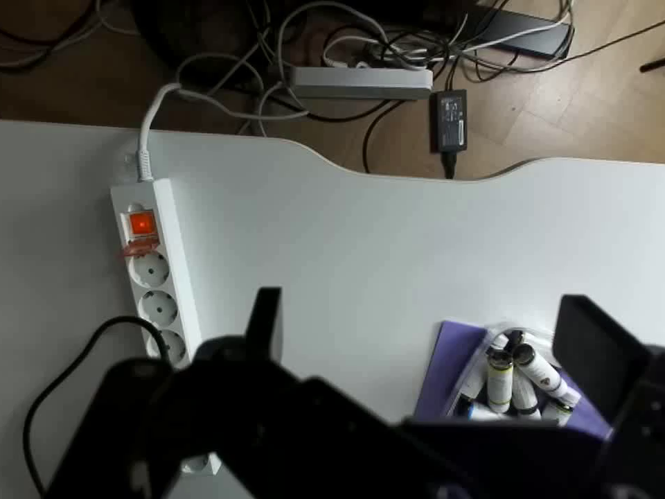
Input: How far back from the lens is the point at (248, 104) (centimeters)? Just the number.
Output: 127.9
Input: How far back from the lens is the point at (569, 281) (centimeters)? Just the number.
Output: 52.7
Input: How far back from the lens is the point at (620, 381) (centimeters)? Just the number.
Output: 12.8
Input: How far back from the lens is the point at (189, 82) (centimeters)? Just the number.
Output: 127.5
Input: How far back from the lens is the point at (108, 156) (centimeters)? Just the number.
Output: 51.5
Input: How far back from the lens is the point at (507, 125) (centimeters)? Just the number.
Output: 123.3
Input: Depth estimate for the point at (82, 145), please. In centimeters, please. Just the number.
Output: 51.5
